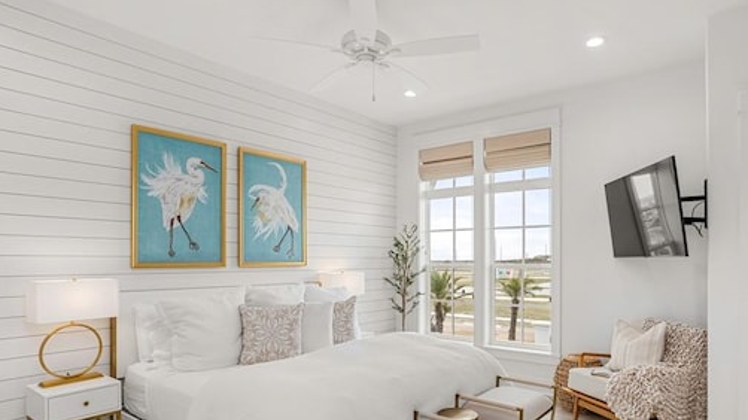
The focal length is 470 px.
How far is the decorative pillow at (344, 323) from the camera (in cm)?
377.3
